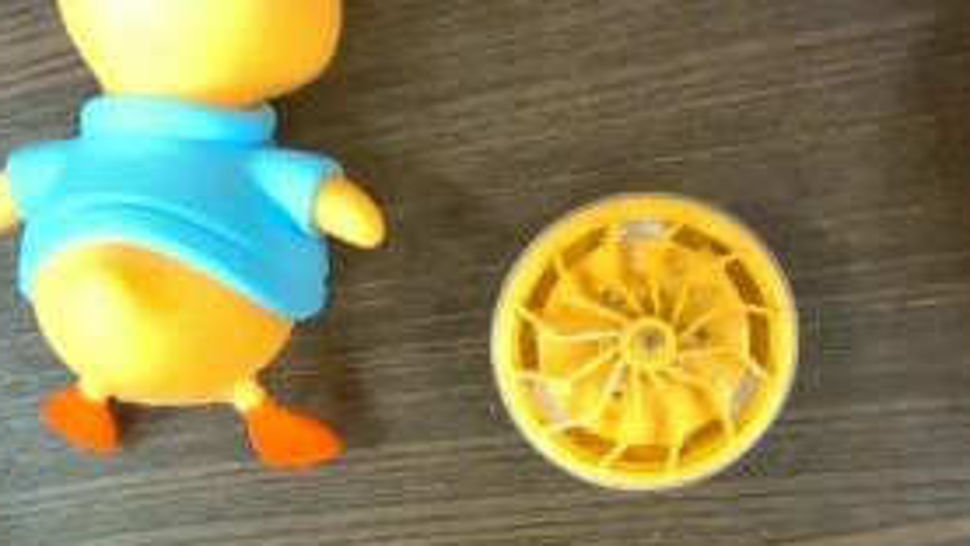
On a slide of this picture viewed from its reverse side, which way from the yellow disc is the duck, left or right?
[A] right
[B] left
=> [A]
If the picture were rotated 90 degrees to the right, would the duck sit below or above the yellow disc?
[A] below
[B] above
=> [B]
